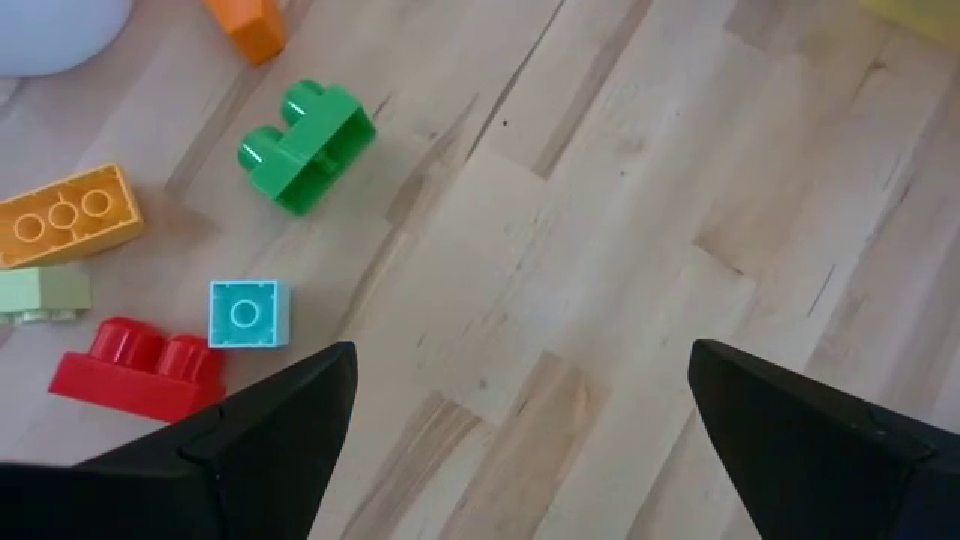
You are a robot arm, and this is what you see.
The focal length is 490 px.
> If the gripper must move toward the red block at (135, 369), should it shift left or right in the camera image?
left
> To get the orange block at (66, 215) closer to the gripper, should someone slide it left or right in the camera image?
right
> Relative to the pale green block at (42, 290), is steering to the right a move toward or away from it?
away from
